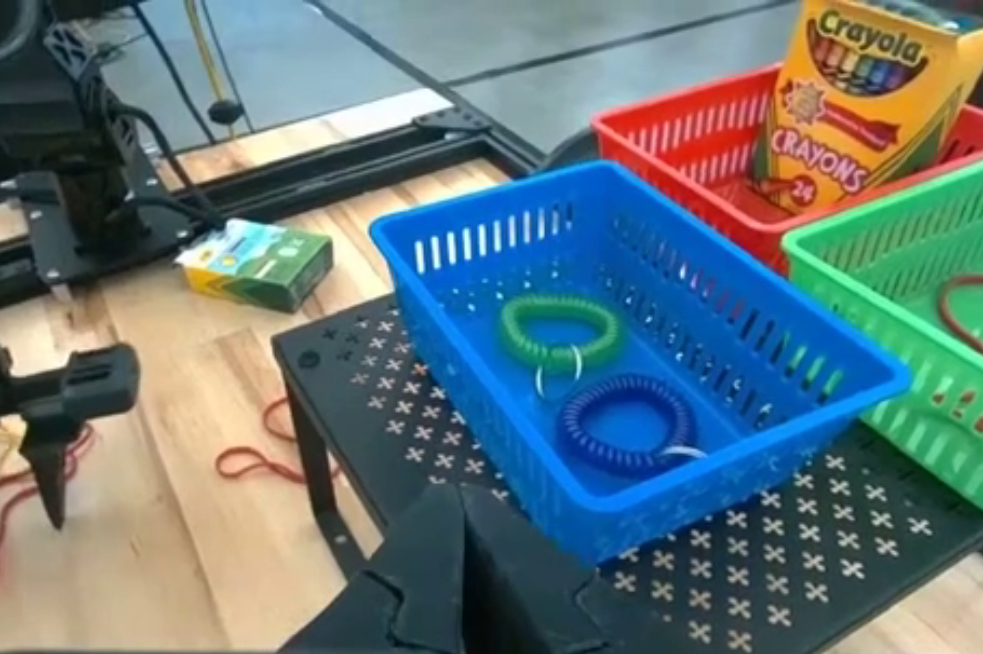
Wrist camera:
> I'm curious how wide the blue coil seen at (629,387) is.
Roughly 5.0 centimetres.
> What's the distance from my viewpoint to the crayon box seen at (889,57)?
I'd estimate 28.8 centimetres.
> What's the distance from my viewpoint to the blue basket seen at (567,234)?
Around 30.3 centimetres.
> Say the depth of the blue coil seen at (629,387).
It's roughly 26.6 centimetres from the lens.
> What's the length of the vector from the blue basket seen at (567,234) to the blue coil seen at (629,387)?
~7.8 centimetres
